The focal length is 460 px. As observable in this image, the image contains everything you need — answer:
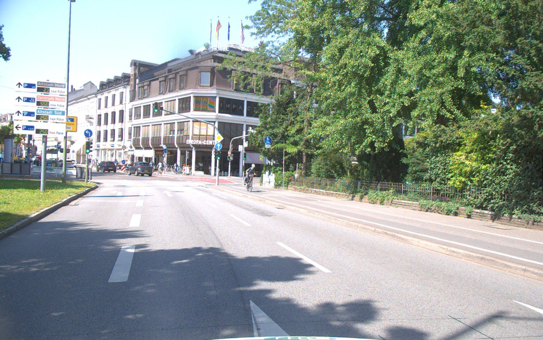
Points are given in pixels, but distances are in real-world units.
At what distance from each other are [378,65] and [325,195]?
9.24 meters

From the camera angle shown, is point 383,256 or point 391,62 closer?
point 383,256

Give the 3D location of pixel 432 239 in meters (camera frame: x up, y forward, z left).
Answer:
(-1.57, 10.37, -3.56)

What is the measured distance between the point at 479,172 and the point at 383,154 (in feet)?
22.3

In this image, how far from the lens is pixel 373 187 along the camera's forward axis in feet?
73.9

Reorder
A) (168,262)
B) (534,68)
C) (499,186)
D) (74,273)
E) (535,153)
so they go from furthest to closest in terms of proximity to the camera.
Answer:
(499,186), (535,153), (534,68), (168,262), (74,273)

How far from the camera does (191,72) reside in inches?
2585

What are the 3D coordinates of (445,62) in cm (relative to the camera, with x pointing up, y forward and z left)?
(395, 1803, -667)

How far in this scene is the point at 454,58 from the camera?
1783cm

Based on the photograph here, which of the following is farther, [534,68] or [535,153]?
[535,153]

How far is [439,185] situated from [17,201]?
15024mm

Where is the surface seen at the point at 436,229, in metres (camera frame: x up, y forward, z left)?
(-1.60, 12.42, -4.36)

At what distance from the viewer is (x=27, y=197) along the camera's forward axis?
56.5 feet

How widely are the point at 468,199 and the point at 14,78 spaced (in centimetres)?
1922

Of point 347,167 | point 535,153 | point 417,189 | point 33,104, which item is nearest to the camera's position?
point 535,153

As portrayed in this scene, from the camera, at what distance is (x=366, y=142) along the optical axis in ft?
67.4

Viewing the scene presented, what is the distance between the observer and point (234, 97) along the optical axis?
65.1m

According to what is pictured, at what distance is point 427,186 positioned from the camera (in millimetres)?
18350

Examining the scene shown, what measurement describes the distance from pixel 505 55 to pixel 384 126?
8624 mm

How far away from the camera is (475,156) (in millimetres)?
15547

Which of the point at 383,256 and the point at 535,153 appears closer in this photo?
the point at 383,256

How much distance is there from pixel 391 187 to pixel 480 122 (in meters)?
8.29

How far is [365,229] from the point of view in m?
12.8
